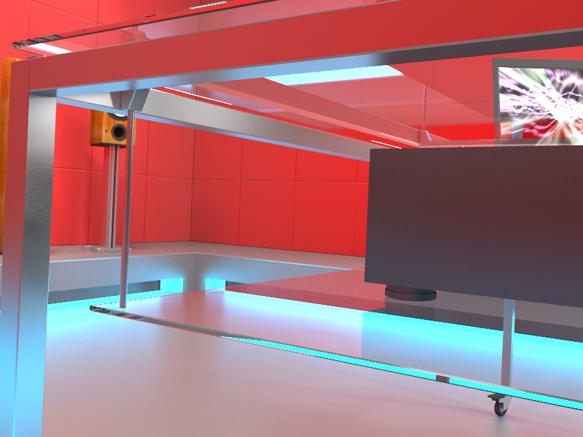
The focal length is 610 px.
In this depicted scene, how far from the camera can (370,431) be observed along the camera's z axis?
1577 mm

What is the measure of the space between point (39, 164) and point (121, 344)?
2068 mm

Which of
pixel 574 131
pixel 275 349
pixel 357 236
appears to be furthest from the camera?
pixel 357 236

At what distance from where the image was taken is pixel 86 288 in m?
3.41

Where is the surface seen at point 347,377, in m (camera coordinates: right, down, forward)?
(0.19, 0.54, 2.07)

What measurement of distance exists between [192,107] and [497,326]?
0.35 metres

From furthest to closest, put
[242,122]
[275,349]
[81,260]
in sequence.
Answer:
1. [81,260]
2. [275,349]
3. [242,122]

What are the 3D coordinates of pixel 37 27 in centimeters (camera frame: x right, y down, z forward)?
(-156, -118, 372)

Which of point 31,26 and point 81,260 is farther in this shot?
point 31,26

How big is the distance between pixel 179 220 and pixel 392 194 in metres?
4.33

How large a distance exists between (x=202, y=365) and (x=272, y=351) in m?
0.35

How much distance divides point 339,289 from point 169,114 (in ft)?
0.91

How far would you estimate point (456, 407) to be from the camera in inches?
70.8

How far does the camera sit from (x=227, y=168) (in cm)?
473

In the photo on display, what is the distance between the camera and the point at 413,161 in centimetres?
61

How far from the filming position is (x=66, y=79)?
16.8 inches

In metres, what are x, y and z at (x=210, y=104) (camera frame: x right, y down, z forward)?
(-0.08, -0.12, 0.62)

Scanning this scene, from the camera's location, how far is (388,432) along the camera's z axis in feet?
5.17

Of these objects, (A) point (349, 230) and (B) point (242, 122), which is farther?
(A) point (349, 230)

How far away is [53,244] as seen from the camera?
3.89 metres

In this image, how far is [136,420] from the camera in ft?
5.21

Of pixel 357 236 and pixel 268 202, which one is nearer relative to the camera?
pixel 357 236

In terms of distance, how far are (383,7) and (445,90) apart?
0.28 m
